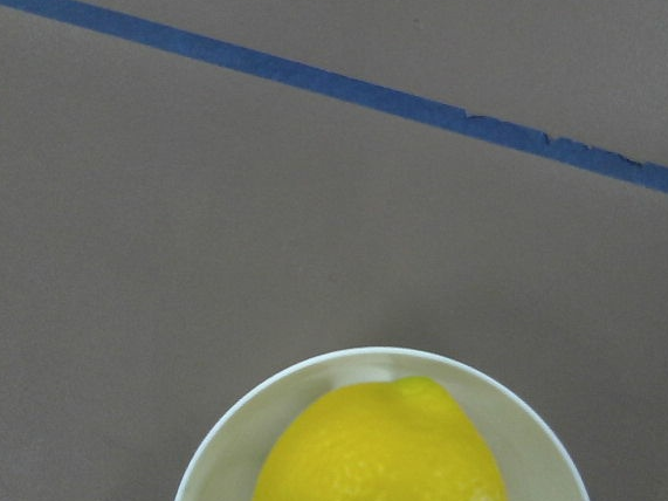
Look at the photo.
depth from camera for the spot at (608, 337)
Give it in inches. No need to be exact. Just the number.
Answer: 8
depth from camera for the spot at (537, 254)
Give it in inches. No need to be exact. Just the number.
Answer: 8
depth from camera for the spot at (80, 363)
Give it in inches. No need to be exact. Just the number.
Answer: 8
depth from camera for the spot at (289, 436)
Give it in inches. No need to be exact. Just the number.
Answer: 6
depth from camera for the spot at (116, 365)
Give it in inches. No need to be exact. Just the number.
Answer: 8
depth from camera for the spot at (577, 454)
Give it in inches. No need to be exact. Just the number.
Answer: 8
